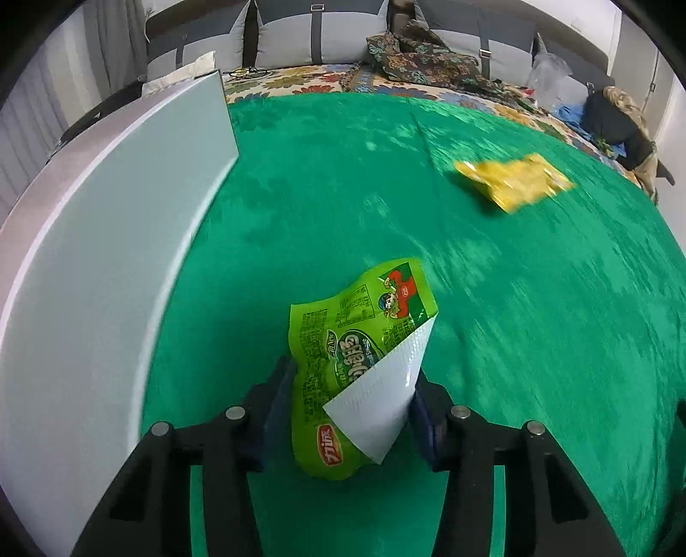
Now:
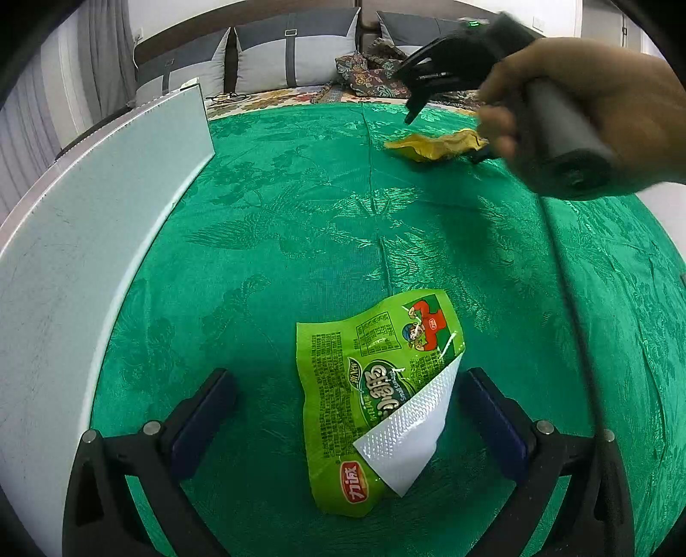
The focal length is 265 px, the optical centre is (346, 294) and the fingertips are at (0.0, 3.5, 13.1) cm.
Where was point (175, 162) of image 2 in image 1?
[198, 164]
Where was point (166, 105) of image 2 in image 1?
[183, 98]
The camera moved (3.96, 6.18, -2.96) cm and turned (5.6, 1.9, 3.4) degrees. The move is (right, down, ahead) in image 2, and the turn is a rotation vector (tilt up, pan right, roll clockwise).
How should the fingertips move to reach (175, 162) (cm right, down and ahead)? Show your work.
In image 1: (198, 164)
Lens distortion: too large to triangulate
Depth ≈ 18.8 cm
Right of the camera ≈ -16.3 cm
Down from the camera ≈ -12.5 cm
From the fingertips = (right, down, depth) - fingertips = (-16.3, -12.5, 18.8) - (0.0, 3.5, 13.1) = (-16.3, -16.0, 5.7) cm
If I closed now, would that point be between the fingertips? no
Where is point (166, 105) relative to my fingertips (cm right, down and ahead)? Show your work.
In image 1: (183, 98)
Lens distortion: too large to triangulate
Depth ≈ 14.7 cm
Right of the camera ≈ -16.1 cm
Down from the camera ≈ -16.8 cm
From the fingertips = (right, down, depth) - fingertips = (-16.1, -16.8, 14.7) - (0.0, 3.5, 13.1) = (-16.1, -20.3, 1.6) cm
If I closed now, would that point be between the fingertips? no
